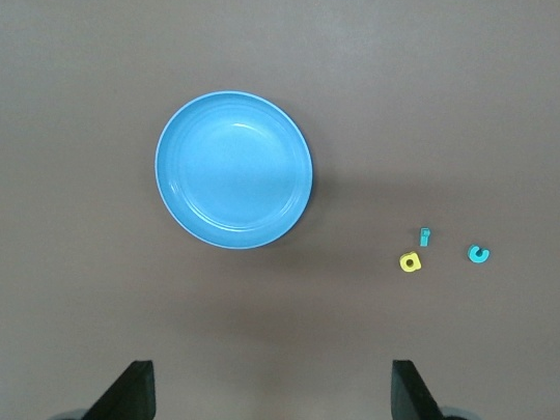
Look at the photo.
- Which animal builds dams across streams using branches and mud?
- The beaver
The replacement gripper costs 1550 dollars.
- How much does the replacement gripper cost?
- 1550 dollars
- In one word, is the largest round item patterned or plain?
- Plain
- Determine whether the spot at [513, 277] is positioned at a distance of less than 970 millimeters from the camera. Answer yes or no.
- yes
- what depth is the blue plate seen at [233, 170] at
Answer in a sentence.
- The estimated depth of the blue plate seen at [233, 170] from the camera is 524 millimeters.
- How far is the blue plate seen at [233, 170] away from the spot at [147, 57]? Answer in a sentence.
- The estimated distance from the spot at [147, 57] to the blue plate seen at [233, 170] is 172 millimeters.
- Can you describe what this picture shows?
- A round blue plate and three small pieces, two blue and one yellow, lie on a plain surface, with two dark gripper fingers at the bottom edge.
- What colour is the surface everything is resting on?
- The surface is a brownish grey.
